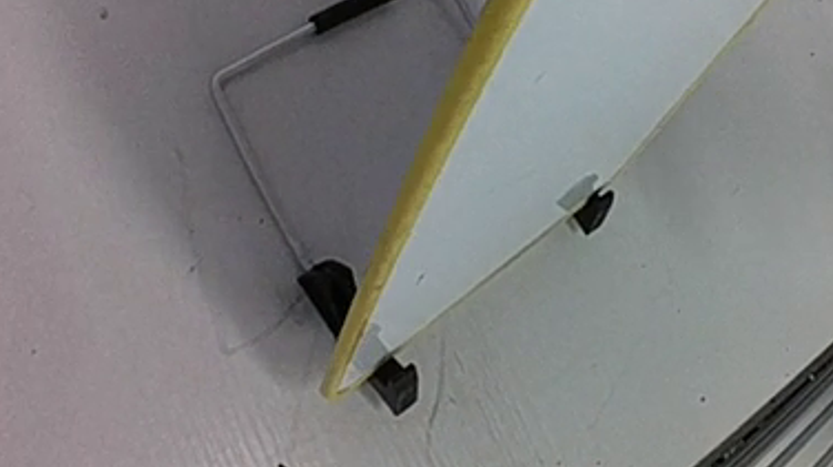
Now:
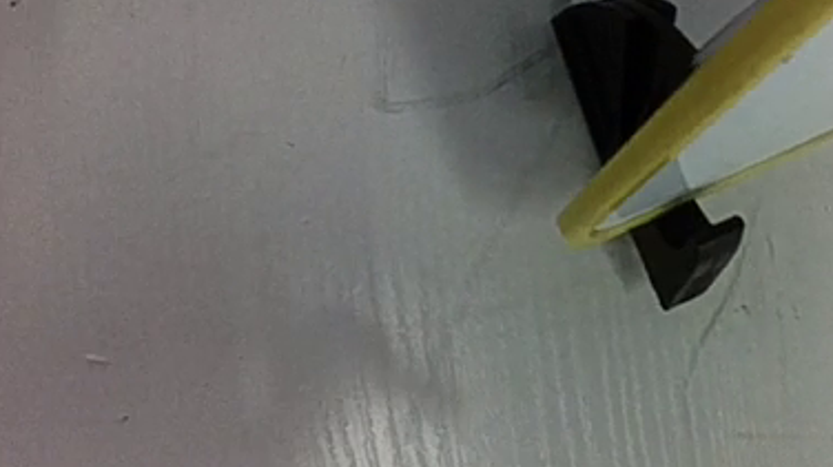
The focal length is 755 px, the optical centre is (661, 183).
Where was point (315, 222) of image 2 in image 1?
[211, 419]
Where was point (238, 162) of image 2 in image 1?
[167, 401]
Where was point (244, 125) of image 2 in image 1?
[164, 382]
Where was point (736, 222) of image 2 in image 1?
[411, 365]
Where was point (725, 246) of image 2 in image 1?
[411, 380]
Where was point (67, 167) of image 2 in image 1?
[87, 426]
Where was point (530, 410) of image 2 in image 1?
out of view
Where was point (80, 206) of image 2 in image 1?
[99, 443]
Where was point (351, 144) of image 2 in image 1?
[217, 376]
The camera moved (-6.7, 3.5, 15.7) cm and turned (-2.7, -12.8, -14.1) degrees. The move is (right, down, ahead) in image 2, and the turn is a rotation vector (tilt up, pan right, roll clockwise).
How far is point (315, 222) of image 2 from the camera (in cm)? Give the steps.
Match in image 1: (211, 419)
Lens distortion: too large to triangulate
Depth by eye ≈ 14.6 cm
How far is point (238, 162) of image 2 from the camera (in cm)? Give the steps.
Match in image 1: (167, 401)
Lens distortion: too large to triangulate
Depth by eye ≈ 13.7 cm
